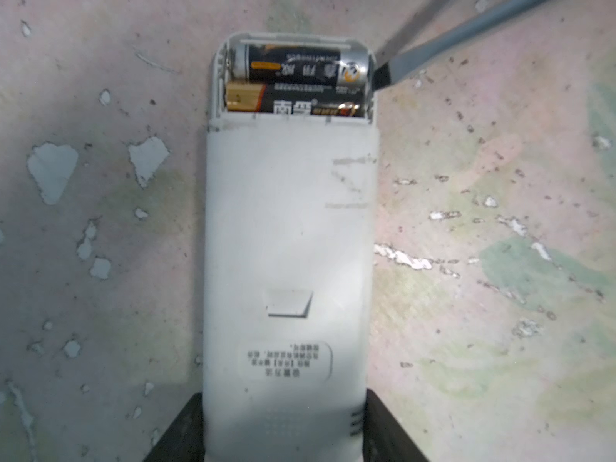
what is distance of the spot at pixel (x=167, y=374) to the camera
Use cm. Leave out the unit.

8.9

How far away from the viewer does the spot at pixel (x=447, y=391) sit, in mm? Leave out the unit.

99

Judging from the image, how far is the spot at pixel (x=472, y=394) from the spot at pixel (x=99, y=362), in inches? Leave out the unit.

5.6

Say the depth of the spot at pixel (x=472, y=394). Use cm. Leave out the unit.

10.0

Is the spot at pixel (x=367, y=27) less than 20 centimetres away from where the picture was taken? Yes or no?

yes

